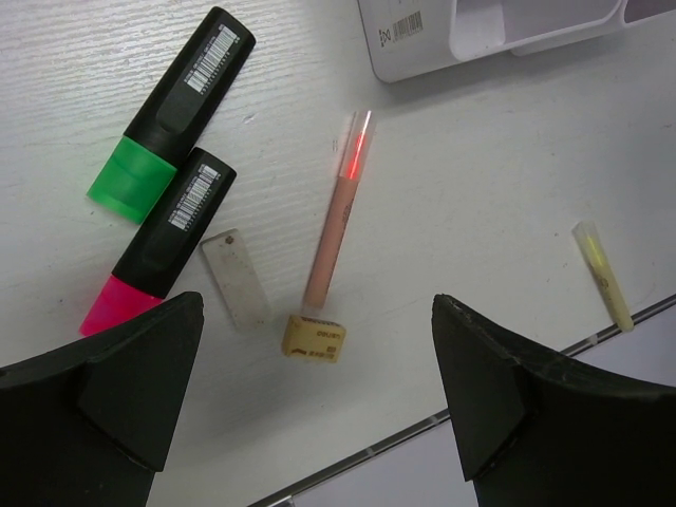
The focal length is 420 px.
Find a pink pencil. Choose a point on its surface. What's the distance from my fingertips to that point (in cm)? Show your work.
Where the fingertips would meet: pixel (315, 304), depth ≈ 14.9 cm
Pink pencil: pixel (362, 126), depth ≈ 22.6 cm
Forward = object depth - fingertip depth = 22.6 - 14.9 = 7.7 cm
Right of the fingertips ≈ 2.3 cm
Down from the fingertips ≈ -8.8 cm
Distance = √(forward² + right² + down²) = √(7.7² + 2.3² + (-8.8)²) = 11.9 cm
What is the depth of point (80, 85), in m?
0.182
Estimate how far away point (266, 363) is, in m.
0.244
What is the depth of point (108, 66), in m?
0.184
